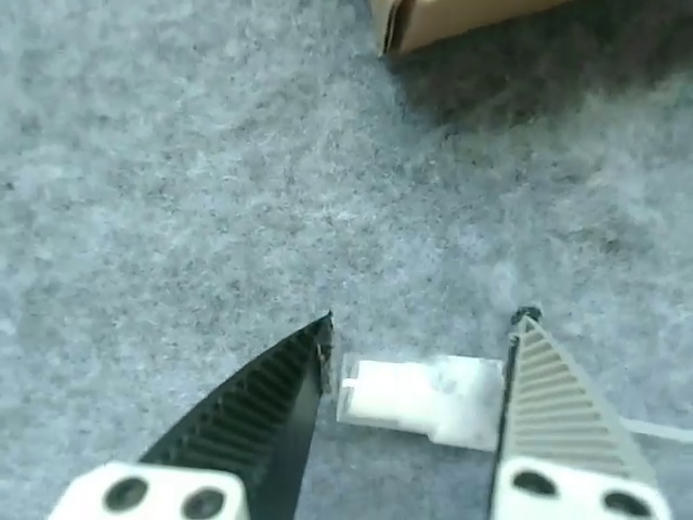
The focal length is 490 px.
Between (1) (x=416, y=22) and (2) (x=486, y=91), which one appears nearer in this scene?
(1) (x=416, y=22)

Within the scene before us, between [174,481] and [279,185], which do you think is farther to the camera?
[279,185]

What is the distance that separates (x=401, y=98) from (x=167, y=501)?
0.322 ft

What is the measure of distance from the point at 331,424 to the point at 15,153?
110 millimetres

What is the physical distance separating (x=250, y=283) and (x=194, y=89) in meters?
0.051

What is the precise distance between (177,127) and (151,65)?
0.016m

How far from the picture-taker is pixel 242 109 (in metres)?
0.122

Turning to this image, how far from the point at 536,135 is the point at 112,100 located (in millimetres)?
106

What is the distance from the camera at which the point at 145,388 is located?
13.7cm

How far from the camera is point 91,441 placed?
14.0 cm

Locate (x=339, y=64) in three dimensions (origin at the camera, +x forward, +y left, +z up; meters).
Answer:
(0.120, 0.002, 0.048)

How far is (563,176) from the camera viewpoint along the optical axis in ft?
0.403

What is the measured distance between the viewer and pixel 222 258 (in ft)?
0.424

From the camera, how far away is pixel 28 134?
12.5 centimetres

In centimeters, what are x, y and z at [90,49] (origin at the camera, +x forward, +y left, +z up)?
(12.0, 6.3, 5.2)

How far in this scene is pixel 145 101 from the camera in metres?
0.122

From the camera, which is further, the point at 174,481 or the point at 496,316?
the point at 496,316

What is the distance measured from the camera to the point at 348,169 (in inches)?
4.90

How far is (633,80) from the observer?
0.118m

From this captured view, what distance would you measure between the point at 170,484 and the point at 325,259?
2.66 inches

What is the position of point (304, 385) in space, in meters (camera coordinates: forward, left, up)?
(0.111, 0.009, -0.028)
